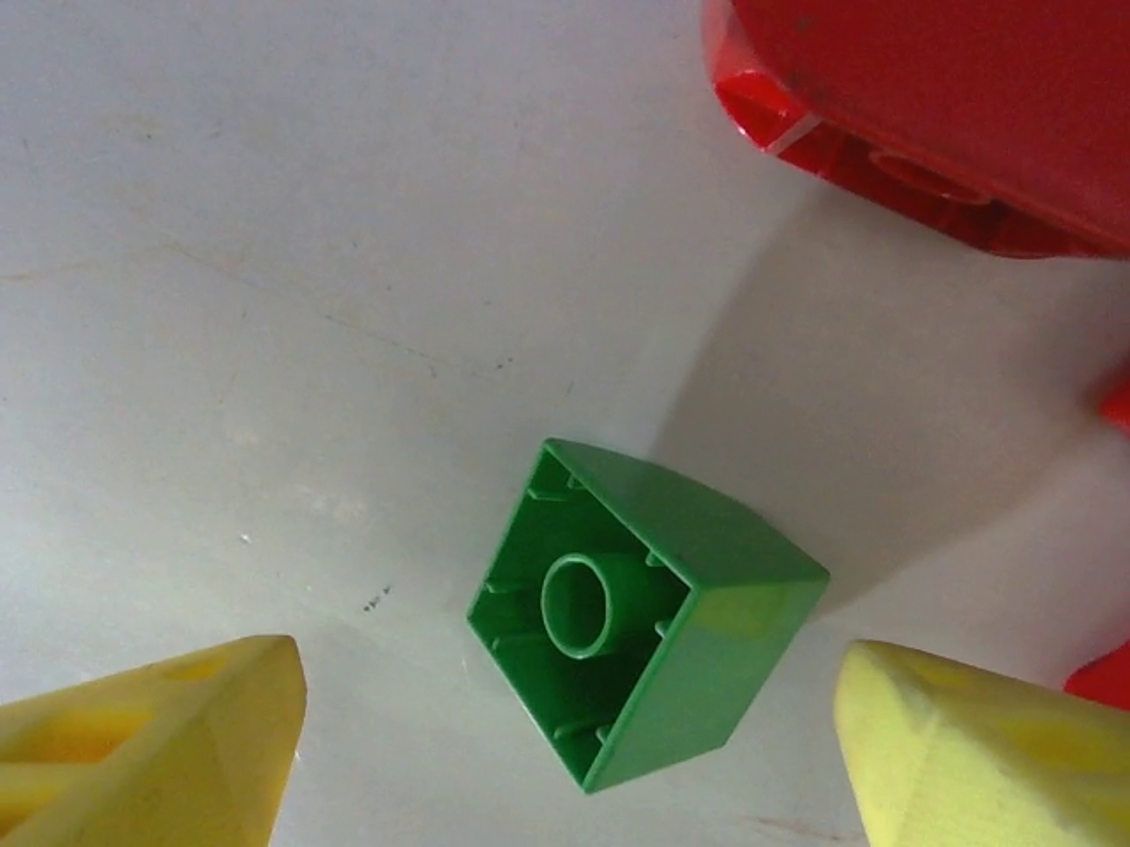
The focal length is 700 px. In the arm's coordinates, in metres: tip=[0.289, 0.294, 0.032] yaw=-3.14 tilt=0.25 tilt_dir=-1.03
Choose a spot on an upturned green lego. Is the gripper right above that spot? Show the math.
Upturned green lego: at (645, 609)
Where the gripper would land: (571, 671)
Offset right in the picture ≈ 0.010 m
Offset up in the picture ≈ 0.012 m
Picture right, in the arm's axes = (cos(yaw), sin(yaw)) = (cos(-3.14), sin(-3.14)) = (-1.000, -0.002)
Picture up, in the arm's axes = (-sin(yaw), cos(yaw)) = (0.002, -1.000)
Move = offset right * picture right + offset up * picture up = 0.010 * (-1.000, -0.002) + 0.012 * (0.002, -1.000) = (-0.010, -0.012) m
New position = tip + move = (0.289, 0.294) + (-0.010, -0.012) = (0.279, 0.282) m
Distance to move = sqrt((-0.010)^2 + (-0.012)^2) = 0.016 m
Lined up (within 0.02 m)? 0.016 < 0.02, so yes
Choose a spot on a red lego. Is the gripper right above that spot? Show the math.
Red lego: at (919, 106)
Where the gripper would land: (571, 671)
Offset right in the picture ≈ 0.031 m
Offset up in the picture ≈ 0.067 m
Picture right, in the arm's axes = (cos(yaw), sin(yaw)) = (cos(-3.14), sin(-3.14)) = (-1.000, -0.002)
Picture up, in the arm's axes = (-sin(yaw), cos(yaw)) = (0.002, -1.000)
Move = offset right * picture right + offset up * picture up = 0.031 * (-1.000, -0.002) + 0.067 * (0.002, -1.000) = (-0.031, -0.067) m
New position = tip + move = (0.289, 0.294) + (-0.031, -0.067) = (0.258, 0.227) m
Distance to move = sqrt((-0.031)^2 + (-0.067)^2) = 0.074 m
Lined up (within 0.02 m)? 0.074 >= 0.02, so no
